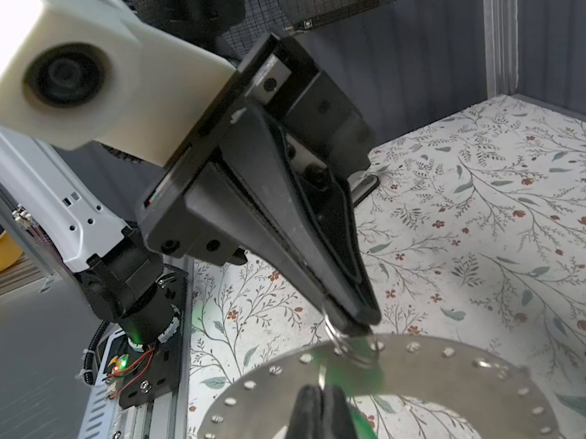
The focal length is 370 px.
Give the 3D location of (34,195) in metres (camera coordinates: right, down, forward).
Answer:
(-0.271, -0.026, 0.415)

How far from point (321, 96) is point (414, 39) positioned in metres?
0.684

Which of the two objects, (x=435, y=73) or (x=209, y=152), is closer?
(x=209, y=152)

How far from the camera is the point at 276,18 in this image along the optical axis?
640 mm

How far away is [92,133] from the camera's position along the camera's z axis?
0.112 meters

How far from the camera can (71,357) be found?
1.856ft

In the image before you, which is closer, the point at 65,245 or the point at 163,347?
the point at 65,245

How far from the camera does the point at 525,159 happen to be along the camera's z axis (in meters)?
0.561

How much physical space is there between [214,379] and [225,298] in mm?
125

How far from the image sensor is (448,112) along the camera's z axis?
814 mm

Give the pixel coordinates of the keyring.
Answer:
[511, 411]

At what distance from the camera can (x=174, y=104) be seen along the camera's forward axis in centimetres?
14.9

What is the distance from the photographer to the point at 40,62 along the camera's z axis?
9.2cm

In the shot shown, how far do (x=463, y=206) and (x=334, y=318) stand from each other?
484mm

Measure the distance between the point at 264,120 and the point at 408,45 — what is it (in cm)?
71.4

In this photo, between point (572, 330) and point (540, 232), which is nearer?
point (572, 330)

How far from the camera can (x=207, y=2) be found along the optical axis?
7.16 inches

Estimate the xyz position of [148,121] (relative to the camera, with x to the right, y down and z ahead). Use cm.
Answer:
(-5.5, -3.6, 14.6)
